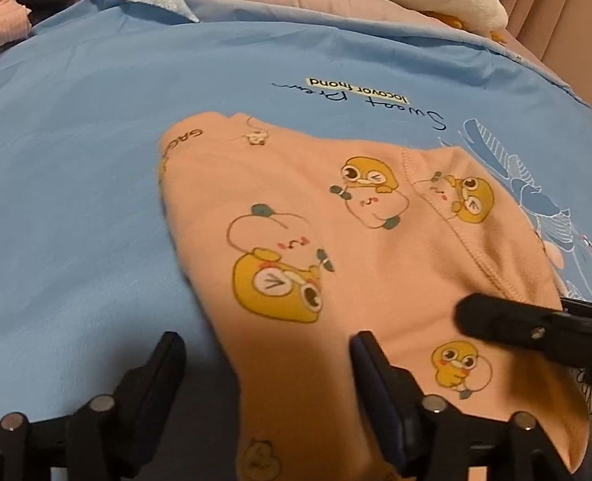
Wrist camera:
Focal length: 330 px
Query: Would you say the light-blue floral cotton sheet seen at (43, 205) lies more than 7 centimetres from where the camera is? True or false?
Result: true
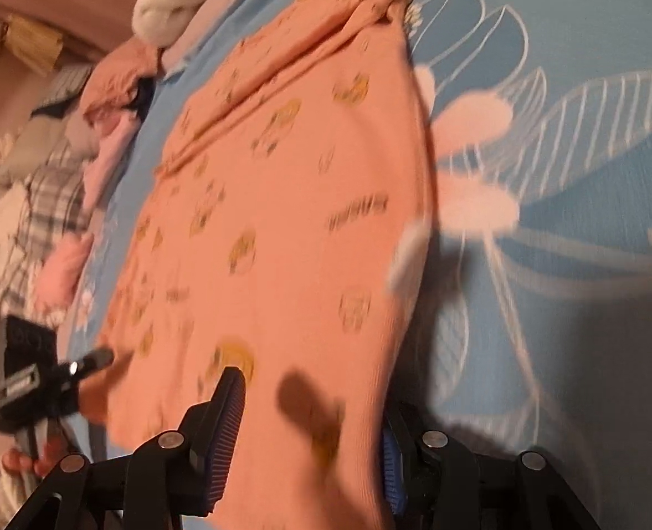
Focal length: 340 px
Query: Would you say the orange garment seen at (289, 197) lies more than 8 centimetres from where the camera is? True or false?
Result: true
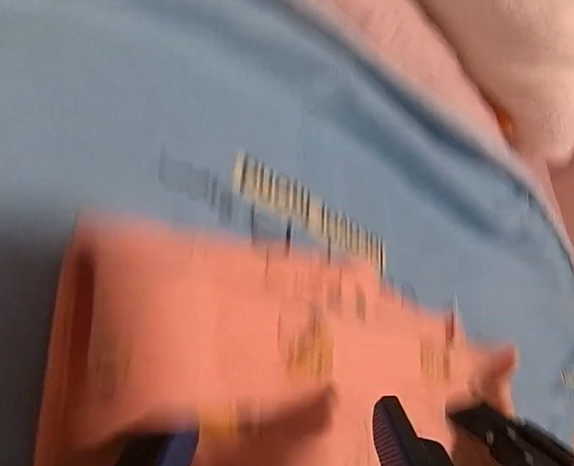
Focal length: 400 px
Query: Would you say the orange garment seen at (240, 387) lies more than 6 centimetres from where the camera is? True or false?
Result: true
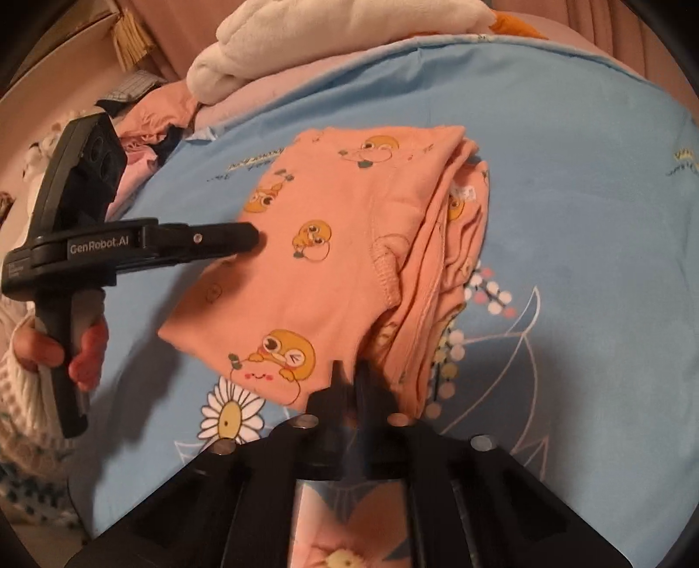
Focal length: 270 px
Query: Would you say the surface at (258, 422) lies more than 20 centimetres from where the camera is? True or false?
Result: false
